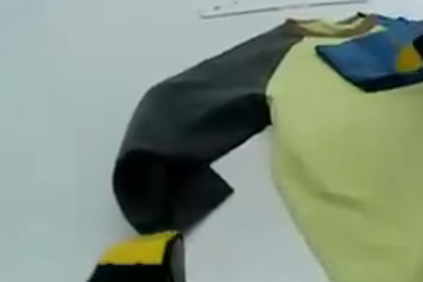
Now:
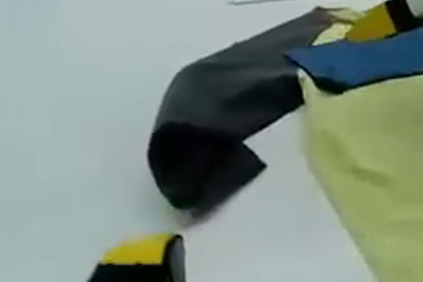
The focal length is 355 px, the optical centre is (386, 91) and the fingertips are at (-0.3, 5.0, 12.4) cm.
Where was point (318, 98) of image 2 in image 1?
[287, 118]
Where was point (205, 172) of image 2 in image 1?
[167, 198]
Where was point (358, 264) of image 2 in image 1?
out of view
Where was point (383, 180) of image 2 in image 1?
[354, 203]
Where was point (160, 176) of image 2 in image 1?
[125, 201]
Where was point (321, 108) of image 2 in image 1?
[290, 128]
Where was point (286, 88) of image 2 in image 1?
[253, 107]
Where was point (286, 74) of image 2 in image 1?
[254, 93]
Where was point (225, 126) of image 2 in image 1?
[192, 149]
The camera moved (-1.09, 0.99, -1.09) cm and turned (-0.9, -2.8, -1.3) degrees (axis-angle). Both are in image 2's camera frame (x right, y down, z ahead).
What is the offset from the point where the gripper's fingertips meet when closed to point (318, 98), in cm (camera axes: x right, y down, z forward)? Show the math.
Match in image 1: (287, 118)
Lens distortion: too large to triangulate
Depth by eye ≈ 31.4 cm
Right of the camera ≈ -6.2 cm
Down from the camera ≈ 0.6 cm
From the fingertips = (right, down, depth) − fingertips = (-6.2, 0.6, 31.4) − (-0.3, 5.0, 12.4) = (-5.9, -4.4, 19.0) cm
Would closing now pinch that exact spot? no
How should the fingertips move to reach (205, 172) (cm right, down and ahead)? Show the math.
Match in image 1: (167, 198)
Lens distortion: too large to triangulate
Depth by eye ≈ 22.4 cm
Right of the camera ≈ -12.9 cm
Down from the camera ≈ 5.7 cm
From the fingertips = (right, down, depth) − fingertips = (-12.9, 5.7, 22.4) − (-0.3, 5.0, 12.4) = (-12.6, 0.7, 10.0) cm
Would closing now pinch that exact spot? no
